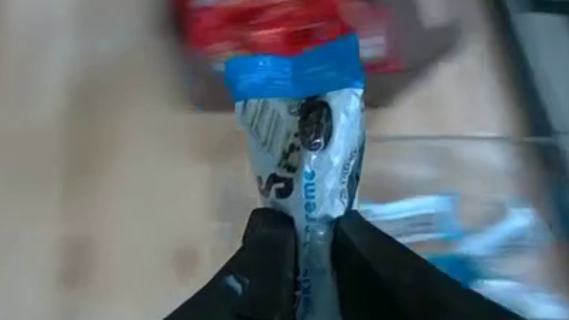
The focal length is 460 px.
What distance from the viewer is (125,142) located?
0.313 metres

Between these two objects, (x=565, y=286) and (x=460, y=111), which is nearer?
(x=565, y=286)

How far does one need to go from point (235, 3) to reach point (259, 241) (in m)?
0.283

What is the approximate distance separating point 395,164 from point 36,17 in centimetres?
28.9

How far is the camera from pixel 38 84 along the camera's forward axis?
0.318m

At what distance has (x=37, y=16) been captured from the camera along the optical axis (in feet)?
1.110

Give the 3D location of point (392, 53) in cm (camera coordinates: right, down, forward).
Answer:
(8.1, -8.0, 34.8)

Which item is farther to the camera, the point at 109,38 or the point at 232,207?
the point at 109,38

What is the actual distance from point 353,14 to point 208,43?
0.370 feet

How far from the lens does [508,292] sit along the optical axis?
11.07 inches

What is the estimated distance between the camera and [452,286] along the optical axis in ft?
0.233

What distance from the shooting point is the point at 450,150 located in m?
0.359

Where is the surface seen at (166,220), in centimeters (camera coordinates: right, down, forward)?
(-7.6, 3.9, 29.8)

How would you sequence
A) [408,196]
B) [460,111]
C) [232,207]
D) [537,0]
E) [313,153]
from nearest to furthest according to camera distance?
[313,153] < [232,207] < [408,196] < [460,111] < [537,0]

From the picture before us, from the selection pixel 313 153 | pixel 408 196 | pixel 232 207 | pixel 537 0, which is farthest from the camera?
pixel 537 0

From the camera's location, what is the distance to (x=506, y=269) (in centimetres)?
31.7

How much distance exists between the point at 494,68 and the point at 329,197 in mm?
356

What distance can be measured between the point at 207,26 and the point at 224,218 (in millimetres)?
137

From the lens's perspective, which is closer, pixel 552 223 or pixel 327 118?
pixel 327 118

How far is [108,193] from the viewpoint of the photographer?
297 millimetres

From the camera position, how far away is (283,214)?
0.337 feet

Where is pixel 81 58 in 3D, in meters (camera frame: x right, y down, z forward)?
(-0.147, -0.073, 0.331)

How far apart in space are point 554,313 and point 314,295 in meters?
0.251
